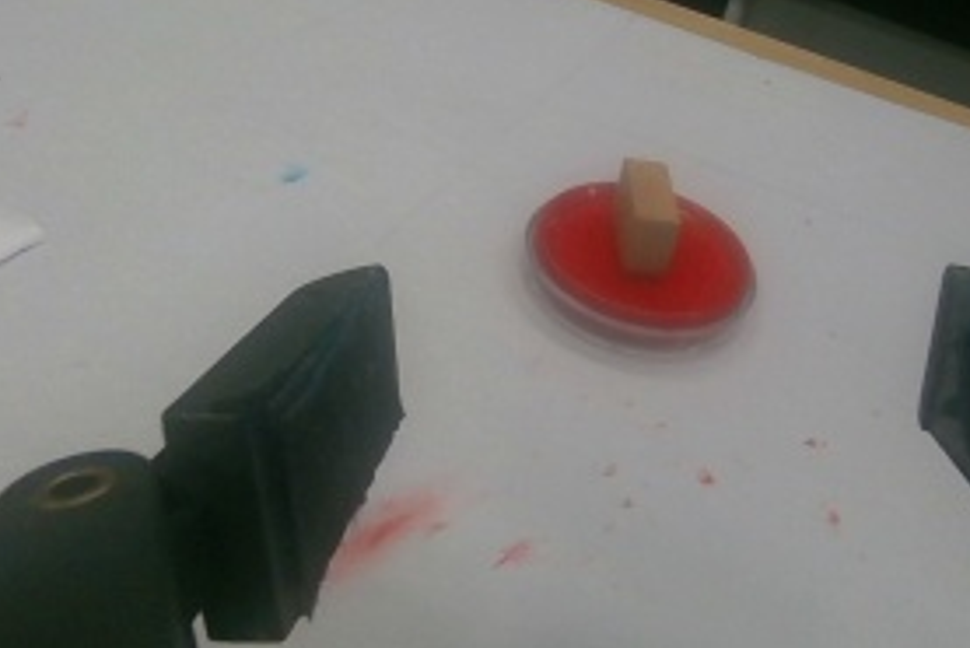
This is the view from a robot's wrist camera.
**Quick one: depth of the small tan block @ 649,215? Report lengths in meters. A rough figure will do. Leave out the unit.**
0.23

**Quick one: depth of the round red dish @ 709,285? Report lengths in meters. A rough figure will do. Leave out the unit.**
0.25

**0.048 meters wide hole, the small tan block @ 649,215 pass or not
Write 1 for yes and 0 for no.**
1

